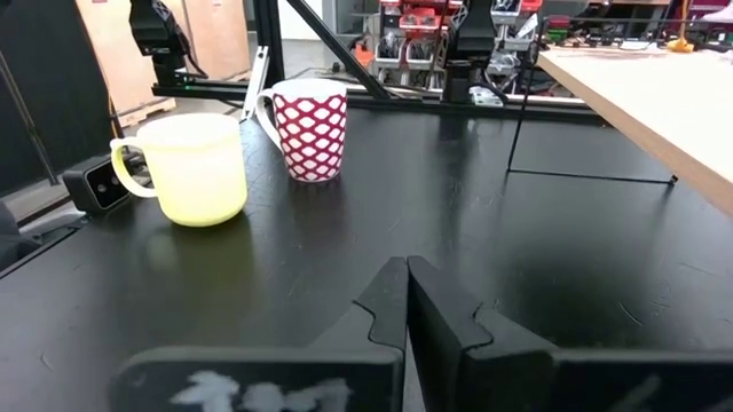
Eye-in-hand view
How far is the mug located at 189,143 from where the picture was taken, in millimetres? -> Approx. 317 mm
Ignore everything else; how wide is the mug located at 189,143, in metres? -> Approx. 0.124 m
